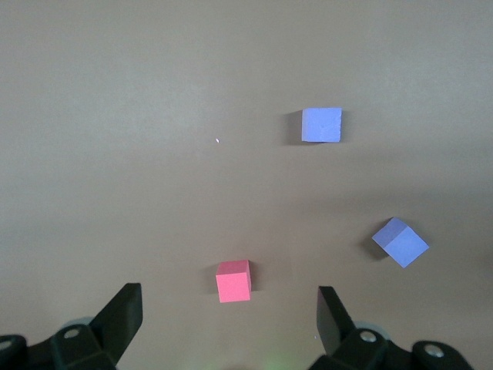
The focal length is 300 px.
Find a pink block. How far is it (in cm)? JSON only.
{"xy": [233, 273], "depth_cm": 57.5}
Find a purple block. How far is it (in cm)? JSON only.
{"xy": [397, 239], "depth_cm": 55.0}
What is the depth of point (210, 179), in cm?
60.1
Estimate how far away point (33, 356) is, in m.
0.100
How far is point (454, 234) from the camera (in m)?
0.606
